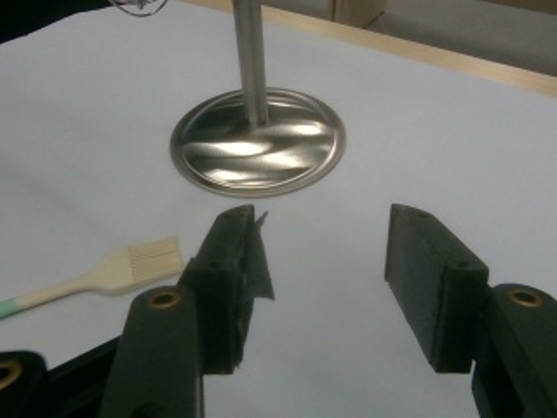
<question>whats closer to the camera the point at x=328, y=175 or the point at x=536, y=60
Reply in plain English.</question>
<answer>The point at x=328, y=175 is closer.</answer>
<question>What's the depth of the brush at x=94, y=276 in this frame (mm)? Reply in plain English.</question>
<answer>224 mm or so.</answer>
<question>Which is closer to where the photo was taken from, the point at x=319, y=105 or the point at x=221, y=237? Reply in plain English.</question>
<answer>The point at x=221, y=237 is closest.</answer>
